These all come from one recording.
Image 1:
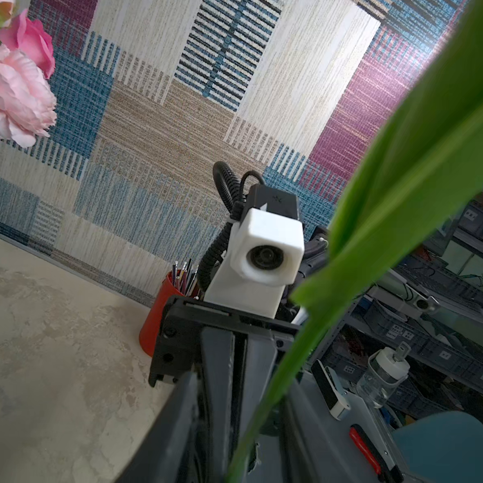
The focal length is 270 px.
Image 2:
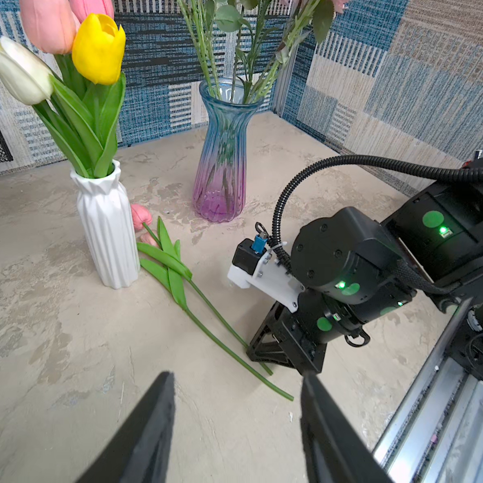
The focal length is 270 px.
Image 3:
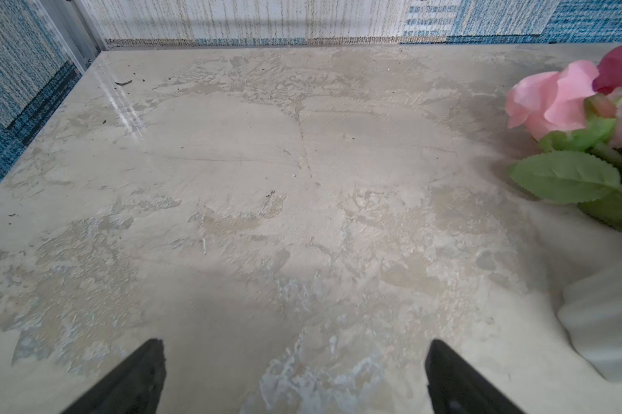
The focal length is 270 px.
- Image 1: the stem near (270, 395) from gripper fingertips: 1.2 cm
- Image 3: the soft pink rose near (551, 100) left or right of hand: right
